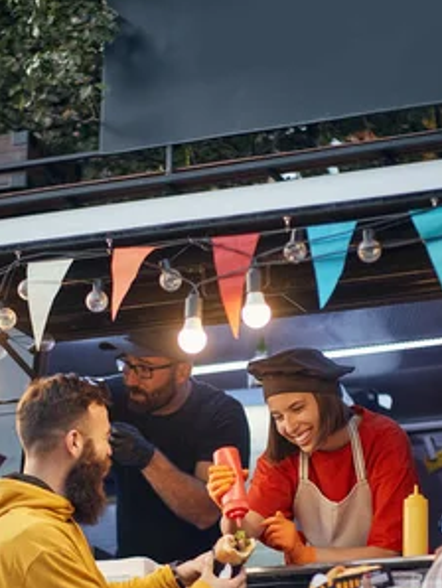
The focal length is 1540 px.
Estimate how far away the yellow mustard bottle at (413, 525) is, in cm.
584.0
